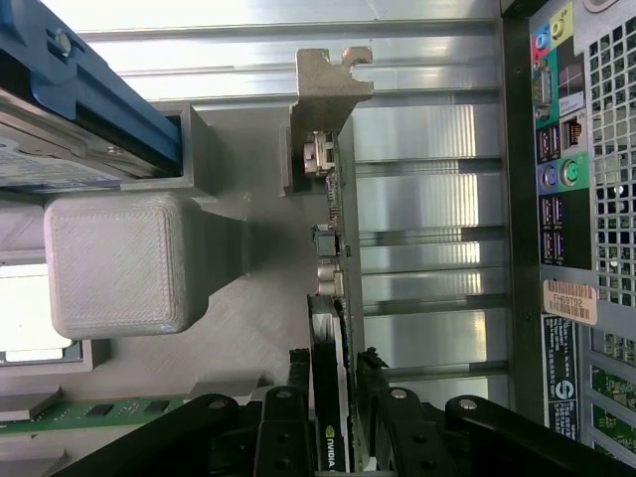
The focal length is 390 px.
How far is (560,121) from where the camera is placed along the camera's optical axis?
0.19 meters

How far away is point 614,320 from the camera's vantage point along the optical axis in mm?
162

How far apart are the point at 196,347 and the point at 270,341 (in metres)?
0.04

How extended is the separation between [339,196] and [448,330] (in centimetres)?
12.8

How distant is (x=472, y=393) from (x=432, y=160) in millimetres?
137

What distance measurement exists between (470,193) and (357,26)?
0.12 meters

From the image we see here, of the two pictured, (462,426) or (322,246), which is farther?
(322,246)

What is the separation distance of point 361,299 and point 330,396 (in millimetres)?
86

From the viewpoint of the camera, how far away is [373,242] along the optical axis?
0.738 ft

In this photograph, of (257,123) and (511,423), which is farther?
(257,123)

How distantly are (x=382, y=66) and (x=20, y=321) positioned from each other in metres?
0.24

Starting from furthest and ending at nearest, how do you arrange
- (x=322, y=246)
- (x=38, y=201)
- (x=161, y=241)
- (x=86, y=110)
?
(x=38, y=201)
(x=322, y=246)
(x=86, y=110)
(x=161, y=241)

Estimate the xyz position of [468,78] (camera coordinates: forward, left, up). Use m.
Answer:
(0.223, -0.087, 0.095)

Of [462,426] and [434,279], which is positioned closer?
[462,426]

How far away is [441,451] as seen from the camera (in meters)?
0.08

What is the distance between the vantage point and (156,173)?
0.17m

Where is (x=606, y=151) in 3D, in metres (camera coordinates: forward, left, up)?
(0.161, -0.121, 0.038)

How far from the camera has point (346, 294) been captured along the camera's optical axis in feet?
0.48

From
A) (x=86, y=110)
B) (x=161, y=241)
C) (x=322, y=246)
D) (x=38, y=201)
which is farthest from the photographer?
(x=38, y=201)

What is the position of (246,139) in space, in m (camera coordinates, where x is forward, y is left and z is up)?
(0.217, 0.039, 0.058)

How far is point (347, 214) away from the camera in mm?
220

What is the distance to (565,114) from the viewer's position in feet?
0.60

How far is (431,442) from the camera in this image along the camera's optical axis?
0.08 meters
